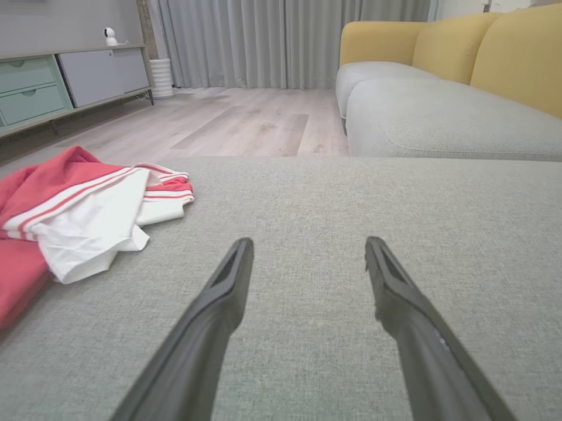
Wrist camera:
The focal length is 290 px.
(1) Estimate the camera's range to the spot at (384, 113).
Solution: approx. 0.813 m
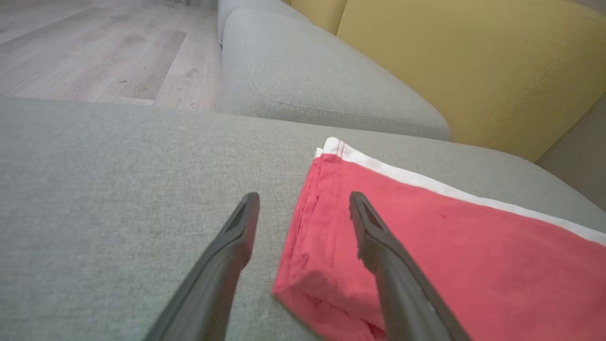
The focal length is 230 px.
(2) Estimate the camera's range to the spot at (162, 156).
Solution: approx. 0.172 m
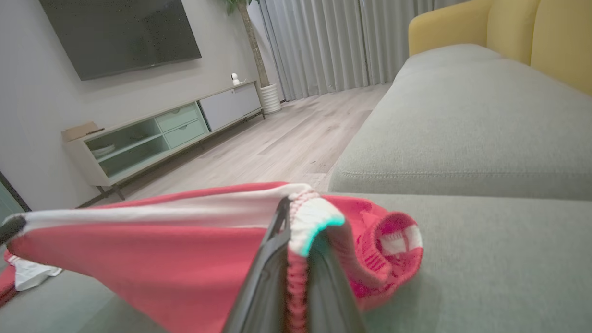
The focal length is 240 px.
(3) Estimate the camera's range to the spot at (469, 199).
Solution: approx. 0.284 m
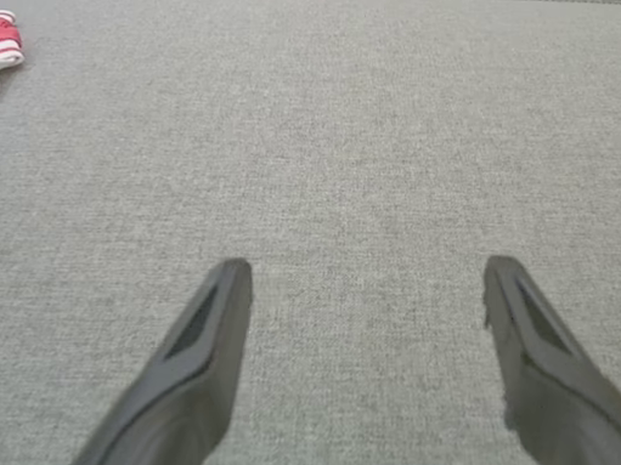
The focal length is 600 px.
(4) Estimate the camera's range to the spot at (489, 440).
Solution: approx. 0.147 m
